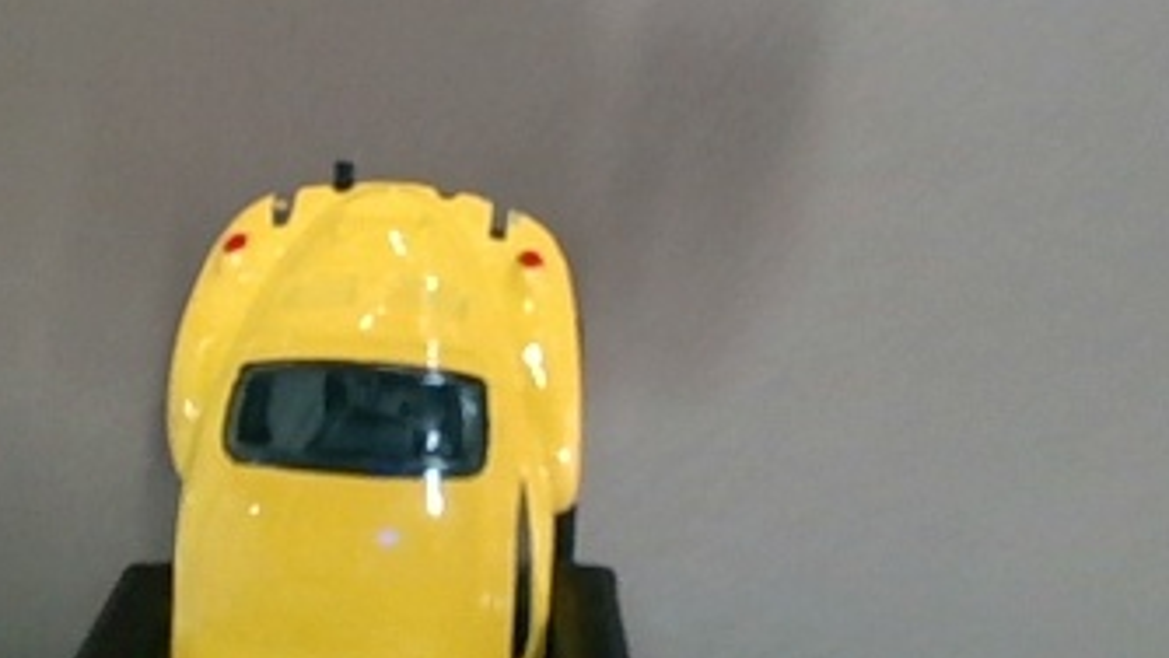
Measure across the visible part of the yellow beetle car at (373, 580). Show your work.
Actual size ≈ 3.8 cm
Endpoints: (175, 575), (549, 585)
Apparent size = √((549 - 175)² + (585 - 575)²) = 374 px
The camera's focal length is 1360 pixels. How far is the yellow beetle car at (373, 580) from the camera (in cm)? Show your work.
Distance = focal length × actual size / apparent size = 1360 × 3.8 / 374 = 13.8 cm
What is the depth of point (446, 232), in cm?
14.9
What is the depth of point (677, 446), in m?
0.190
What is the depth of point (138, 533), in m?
0.195
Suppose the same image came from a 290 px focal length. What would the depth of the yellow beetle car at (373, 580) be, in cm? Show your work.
Distance = focal length × actual size / apparent size = 290 × 3.8 / 374 = 2.9 cm
